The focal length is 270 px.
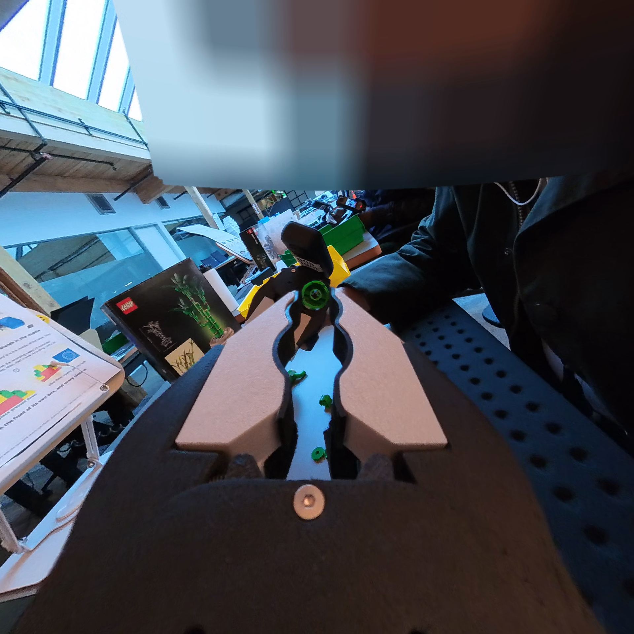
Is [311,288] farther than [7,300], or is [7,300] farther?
[7,300]

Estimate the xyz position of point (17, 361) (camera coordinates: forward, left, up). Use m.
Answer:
(0.423, 0.477, -0.071)

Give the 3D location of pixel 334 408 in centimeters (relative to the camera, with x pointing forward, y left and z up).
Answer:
(7.7, -0.5, -2.7)

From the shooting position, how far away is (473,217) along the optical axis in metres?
0.33

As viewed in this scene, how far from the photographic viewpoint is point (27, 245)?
3.86 meters

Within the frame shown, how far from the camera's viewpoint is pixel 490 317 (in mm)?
508

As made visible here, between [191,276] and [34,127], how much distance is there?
4.67 m

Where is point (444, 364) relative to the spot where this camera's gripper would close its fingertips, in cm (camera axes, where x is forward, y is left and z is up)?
(14.2, -14.2, -6.6)

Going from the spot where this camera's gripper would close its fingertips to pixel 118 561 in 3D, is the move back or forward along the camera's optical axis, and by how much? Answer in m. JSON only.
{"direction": "back", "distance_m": 0.109}

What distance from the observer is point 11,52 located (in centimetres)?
325.2

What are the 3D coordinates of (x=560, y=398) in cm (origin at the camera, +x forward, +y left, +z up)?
(20.7, -19.0, -6.4)

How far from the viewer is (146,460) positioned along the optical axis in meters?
0.06

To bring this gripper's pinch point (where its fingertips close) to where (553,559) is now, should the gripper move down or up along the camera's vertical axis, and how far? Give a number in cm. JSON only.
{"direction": "down", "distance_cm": 5.6}

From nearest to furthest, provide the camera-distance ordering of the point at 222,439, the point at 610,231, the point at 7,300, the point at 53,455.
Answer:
the point at 222,439 < the point at 610,231 < the point at 7,300 < the point at 53,455

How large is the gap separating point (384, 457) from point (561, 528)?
0.17m

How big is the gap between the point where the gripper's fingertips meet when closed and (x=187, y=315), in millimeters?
507

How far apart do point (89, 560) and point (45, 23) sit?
6074 mm

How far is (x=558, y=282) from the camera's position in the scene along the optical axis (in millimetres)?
169

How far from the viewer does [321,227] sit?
1.16 m

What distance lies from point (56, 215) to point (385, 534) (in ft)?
20.80

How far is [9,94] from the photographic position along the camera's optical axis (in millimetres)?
3101

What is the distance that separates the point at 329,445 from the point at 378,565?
0.921 ft

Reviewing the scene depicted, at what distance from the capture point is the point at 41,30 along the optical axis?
11.100 feet

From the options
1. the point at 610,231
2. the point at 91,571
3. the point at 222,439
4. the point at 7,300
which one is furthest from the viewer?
the point at 7,300

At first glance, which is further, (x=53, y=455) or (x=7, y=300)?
(x=53, y=455)

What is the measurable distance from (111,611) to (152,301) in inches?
22.87

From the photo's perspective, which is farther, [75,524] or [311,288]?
[311,288]
